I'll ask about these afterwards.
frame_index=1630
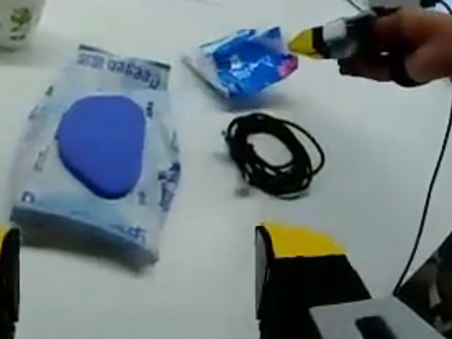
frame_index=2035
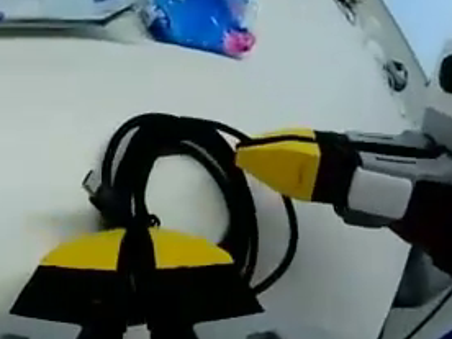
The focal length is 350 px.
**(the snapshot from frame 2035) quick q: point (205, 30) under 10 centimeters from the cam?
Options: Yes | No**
No

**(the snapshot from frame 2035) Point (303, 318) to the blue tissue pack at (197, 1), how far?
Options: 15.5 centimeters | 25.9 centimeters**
25.9 centimeters

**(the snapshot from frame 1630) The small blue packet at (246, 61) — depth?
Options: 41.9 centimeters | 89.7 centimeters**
41.9 centimeters

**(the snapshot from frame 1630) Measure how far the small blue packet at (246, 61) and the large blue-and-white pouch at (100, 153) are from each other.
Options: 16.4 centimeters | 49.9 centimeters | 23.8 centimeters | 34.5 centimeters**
23.8 centimeters

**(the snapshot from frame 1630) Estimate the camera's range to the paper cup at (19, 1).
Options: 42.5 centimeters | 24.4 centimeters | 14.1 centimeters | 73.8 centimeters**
24.4 centimeters

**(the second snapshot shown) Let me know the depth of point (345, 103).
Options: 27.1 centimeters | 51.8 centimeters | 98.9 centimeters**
51.8 centimeters

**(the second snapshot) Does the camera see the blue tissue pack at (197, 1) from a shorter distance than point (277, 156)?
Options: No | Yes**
No

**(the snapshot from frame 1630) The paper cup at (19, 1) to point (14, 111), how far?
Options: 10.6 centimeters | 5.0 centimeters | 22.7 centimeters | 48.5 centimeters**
10.6 centimeters

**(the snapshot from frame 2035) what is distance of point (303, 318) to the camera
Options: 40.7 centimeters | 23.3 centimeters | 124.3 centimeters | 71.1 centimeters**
23.3 centimeters

